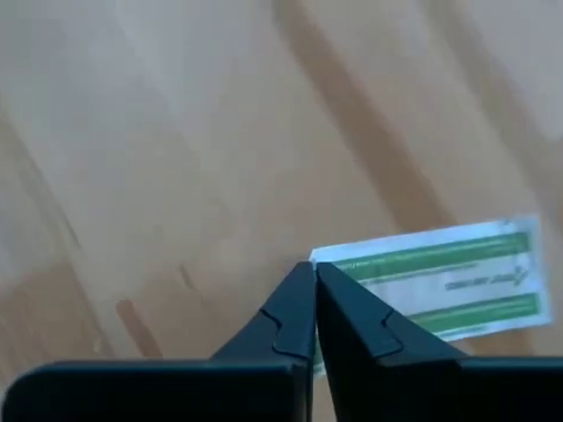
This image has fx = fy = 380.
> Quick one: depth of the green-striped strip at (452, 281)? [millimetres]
121 millimetres
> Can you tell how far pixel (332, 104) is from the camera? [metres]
0.124 metres
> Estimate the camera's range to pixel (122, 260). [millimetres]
122 millimetres
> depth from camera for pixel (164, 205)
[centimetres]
12.2 centimetres
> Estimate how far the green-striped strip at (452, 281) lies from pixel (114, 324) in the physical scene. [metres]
0.107 metres
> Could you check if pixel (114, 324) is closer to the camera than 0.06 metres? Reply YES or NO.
NO
